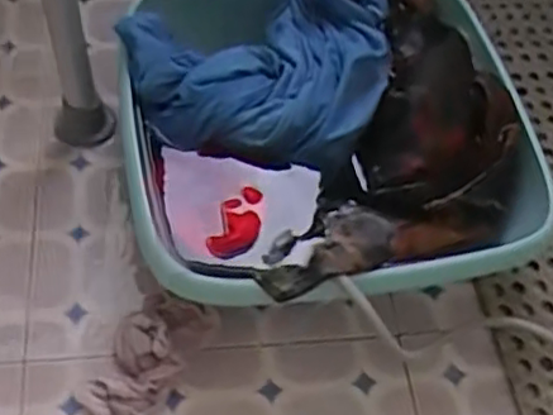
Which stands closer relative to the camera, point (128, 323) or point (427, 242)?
point (427, 242)

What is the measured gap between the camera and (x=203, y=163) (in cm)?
58.0

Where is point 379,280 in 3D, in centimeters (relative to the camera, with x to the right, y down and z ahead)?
(7.0, 4.9, 51.8)

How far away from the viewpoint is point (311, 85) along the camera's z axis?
538 millimetres

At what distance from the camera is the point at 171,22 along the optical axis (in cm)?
59.7

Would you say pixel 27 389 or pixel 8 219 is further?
pixel 8 219

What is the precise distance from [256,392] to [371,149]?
0.205m

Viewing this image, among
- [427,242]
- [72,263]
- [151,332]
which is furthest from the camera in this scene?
[72,263]

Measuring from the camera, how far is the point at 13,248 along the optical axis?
0.651 metres

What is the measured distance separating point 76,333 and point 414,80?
325 mm

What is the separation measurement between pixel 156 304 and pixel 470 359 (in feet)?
0.826

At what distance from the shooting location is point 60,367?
22.99 inches

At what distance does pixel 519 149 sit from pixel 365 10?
0.165m

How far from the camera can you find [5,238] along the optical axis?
0.651 metres

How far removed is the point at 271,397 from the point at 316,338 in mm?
58

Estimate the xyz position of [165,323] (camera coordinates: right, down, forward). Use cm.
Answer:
(-8.7, 9.1, 59.4)

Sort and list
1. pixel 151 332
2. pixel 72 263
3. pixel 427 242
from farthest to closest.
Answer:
1. pixel 72 263
2. pixel 151 332
3. pixel 427 242

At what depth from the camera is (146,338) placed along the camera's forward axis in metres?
0.575

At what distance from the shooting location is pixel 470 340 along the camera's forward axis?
607 millimetres

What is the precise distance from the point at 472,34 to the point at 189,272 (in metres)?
0.320

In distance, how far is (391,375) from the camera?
59.1cm

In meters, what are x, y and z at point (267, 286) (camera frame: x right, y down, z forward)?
(-0.006, 0.052, 0.499)

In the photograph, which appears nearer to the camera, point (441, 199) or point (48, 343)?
point (441, 199)
